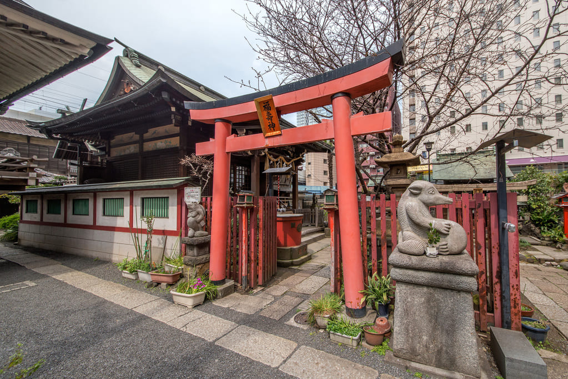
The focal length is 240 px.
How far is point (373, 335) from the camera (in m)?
2.961
